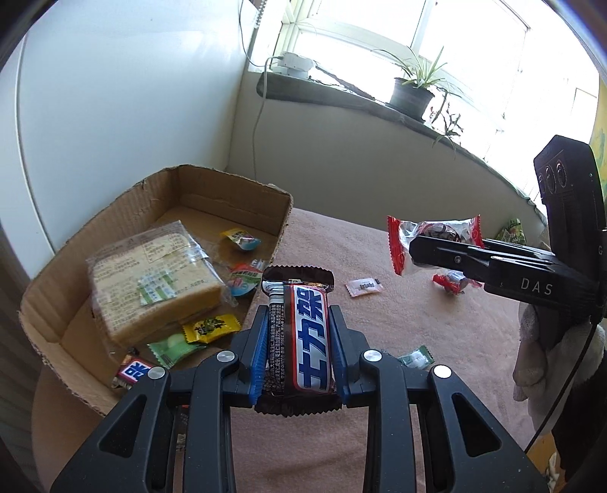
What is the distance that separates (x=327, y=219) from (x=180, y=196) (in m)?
0.22

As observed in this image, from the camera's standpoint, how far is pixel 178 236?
18.9cm

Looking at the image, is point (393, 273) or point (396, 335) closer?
point (396, 335)

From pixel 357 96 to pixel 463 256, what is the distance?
2.001ft

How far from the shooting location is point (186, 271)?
17.3 centimetres

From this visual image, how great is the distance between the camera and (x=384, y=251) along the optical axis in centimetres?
33.3

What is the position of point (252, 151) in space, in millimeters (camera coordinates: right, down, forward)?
(-140, -303, 644)

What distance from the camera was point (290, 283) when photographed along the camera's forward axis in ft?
0.40

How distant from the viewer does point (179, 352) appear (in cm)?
14.1

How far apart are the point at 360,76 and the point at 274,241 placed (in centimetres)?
127.4

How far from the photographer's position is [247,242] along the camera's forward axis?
9.43 inches

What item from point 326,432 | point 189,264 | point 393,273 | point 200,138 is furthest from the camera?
point 200,138

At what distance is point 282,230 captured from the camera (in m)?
0.20

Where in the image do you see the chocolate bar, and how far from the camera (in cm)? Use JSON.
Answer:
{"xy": [304, 333], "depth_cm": 10.1}

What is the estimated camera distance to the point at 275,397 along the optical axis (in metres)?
0.09

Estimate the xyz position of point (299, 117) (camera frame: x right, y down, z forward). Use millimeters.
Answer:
(0, -380, 582)

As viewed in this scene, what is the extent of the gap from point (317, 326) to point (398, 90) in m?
0.76
